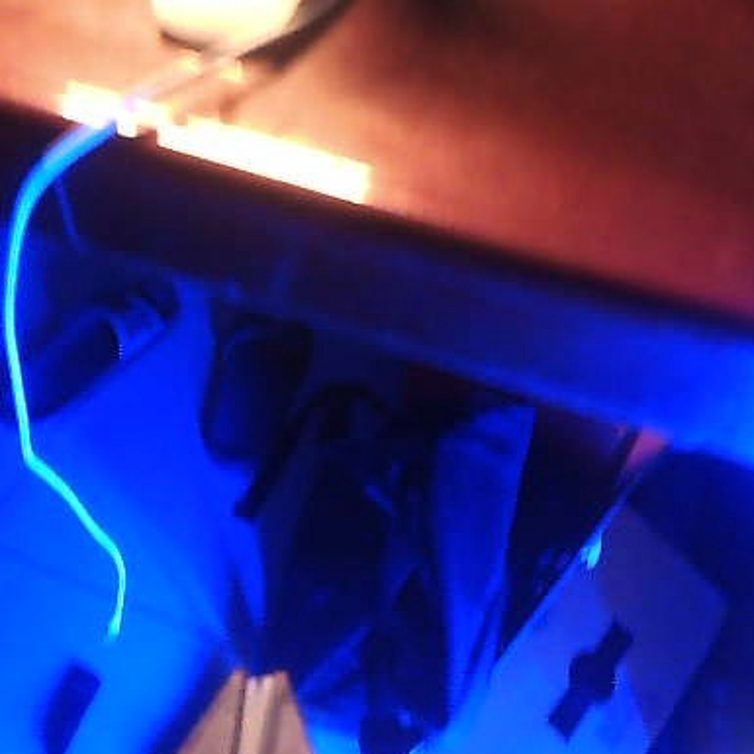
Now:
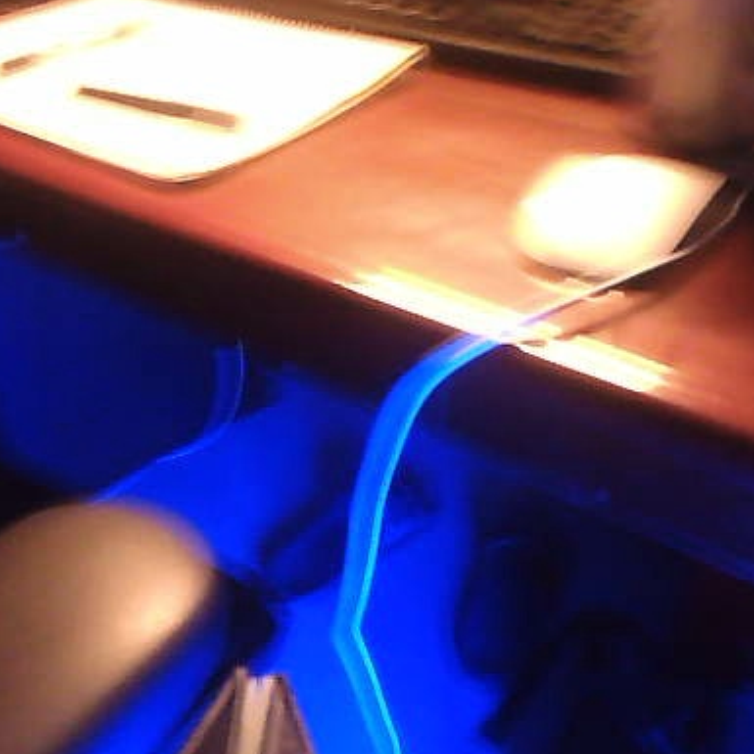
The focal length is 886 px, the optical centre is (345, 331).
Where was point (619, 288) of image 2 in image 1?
[247, 60]
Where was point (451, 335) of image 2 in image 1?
[64, 128]
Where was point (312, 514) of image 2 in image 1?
[44, 335]
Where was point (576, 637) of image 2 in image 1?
[317, 412]
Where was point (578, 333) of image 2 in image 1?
[202, 115]
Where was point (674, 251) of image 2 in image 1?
[299, 14]
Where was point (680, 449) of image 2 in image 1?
[309, 228]
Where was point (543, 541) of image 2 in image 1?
[282, 329]
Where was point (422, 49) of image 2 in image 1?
out of view
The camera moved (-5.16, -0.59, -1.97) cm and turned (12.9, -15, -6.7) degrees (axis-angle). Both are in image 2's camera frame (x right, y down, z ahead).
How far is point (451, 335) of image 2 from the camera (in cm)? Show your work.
In image 1: (64, 128)
Lens distortion: small
With the camera's turn undone = (64, 128) rotated by (-12.9, 15, 6.7) degrees = (322, 320)
Parallax in x = 322 - 451 = -129 px
Pixels from centre = 322 - 345 = -23 px
Depth = (focal length * move right - pixels from centre * move ahead) / parallax = (886 * (-5.16) - (-23) * (-1.97)) / (-129) = (-4571.76 - 45.31) / (-129) = -4617.07 / (-129) = 35.8 cm
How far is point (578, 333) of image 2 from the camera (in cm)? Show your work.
In image 1: (202, 115)
Lens distortion: small
With the camera's turn undone = (202, 115) rotated by (-12.9, 15, 6.7) degrees = (450, 319)
Parallax in x = 450 - 578 = -128 px
Pixels from centre = 450 - 345 = 105 px
Depth = (focal length * move right - pixels from centre * move ahead) / parallax = (886 * (-5.16) - 105 * (-1.97)) / (-128) = (-4571.76 - (-206.85)) / (-128) = -4364.91 / (-128) = 34.1 cm
